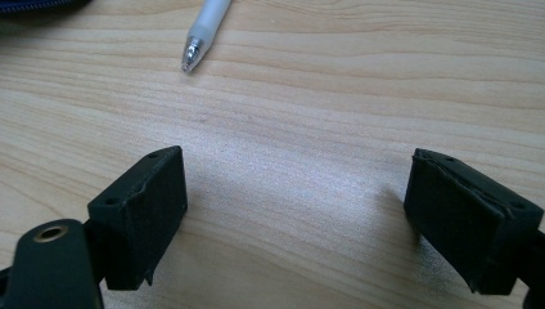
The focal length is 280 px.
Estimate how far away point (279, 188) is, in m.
0.104
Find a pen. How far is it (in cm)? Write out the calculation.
Pixel: (205, 31)
Edges: (190, 28), (213, 38)
Span in pixels = sqrt((213 - 190)**2 + (38 - 28)**2) = 25 px
Physical span ~ 1.1 cm
Distance from the camera = focal length * physical span / span in pixels = 280 * 1.1 / 25 = 12.3 cm
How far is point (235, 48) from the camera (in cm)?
13.7
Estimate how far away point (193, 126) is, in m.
0.117
